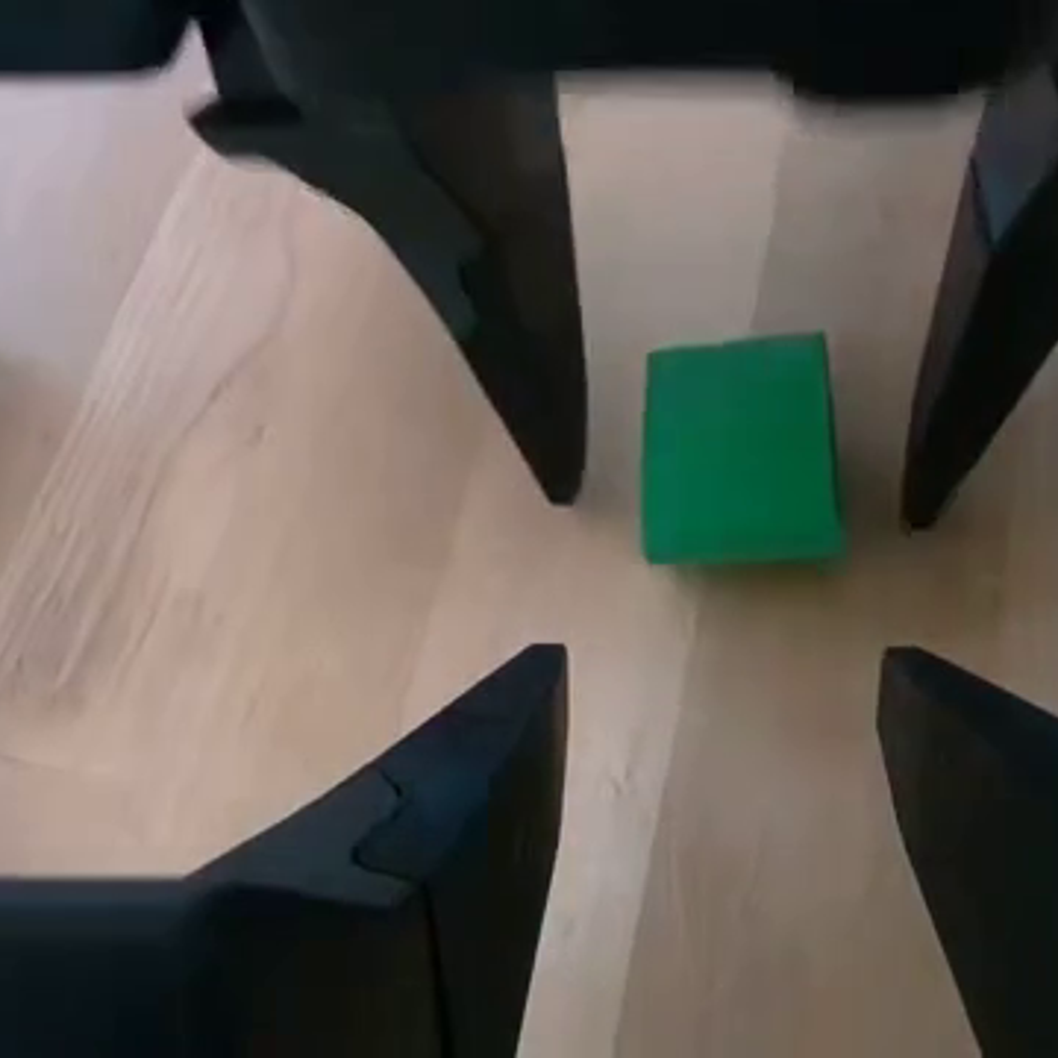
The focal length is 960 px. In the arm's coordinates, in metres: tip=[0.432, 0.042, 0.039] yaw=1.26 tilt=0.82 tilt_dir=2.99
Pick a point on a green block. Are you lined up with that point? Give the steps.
Green block: pixel (739, 445)
Going straight down, the gripper lands at: (748, 781)
Error right in the image ≈ 0.003 m
Error up in the image ≈ 0.044 m
Image right, in the arm's axes = (cos(yaw), sin(yaw)) = (cos(1.26), sin(1.26)) = (0.306, 0.952)
Image up, in the arm's axes = (-sin(yaw), cos(yaw)) = (-0.952, 0.306)
Move = error right × image right + error up × image up = 0.003 × (0.306, 0.952) + 0.044 × (-0.952, 0.306) = (-0.041, 0.016) m
Target = tip + move = (0.432, 0.042) + (-0.041, 0.016) = (0.391, 0.058) m
Distance to move = √((-0.041)² + 0.016²) = 0.044 m
Lined up (within 0.02 m)? 0.044 ≥ 0.02, so no
